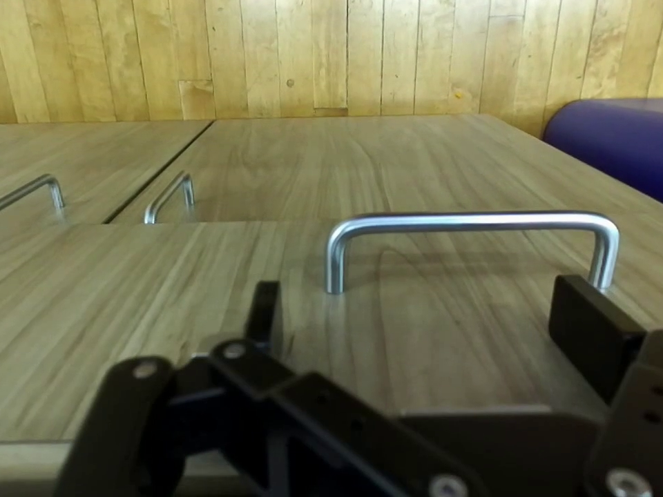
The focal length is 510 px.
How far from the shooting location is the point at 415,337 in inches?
6.68

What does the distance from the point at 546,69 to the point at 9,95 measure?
88.5 centimetres

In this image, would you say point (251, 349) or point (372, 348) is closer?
point (251, 349)

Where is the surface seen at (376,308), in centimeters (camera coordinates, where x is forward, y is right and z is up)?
(18.7, 1.7, -2.2)

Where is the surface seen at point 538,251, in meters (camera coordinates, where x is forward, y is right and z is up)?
(0.230, 0.093, -0.001)

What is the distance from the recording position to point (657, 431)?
8.4 cm

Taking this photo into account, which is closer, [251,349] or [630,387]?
[630,387]

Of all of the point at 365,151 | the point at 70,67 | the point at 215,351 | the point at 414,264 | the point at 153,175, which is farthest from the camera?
the point at 70,67

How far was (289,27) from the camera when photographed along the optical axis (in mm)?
796

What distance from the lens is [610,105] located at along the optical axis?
2.522ft

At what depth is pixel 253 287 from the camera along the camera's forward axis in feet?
0.65

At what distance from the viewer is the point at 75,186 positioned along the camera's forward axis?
458 mm

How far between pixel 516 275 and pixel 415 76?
68.6 cm

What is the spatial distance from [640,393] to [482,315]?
0.09m

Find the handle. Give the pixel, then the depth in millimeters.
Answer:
(473, 221), 186 millimeters

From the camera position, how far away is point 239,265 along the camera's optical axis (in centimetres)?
21.5

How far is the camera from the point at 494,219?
0.611 ft

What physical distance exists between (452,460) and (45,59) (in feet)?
3.08
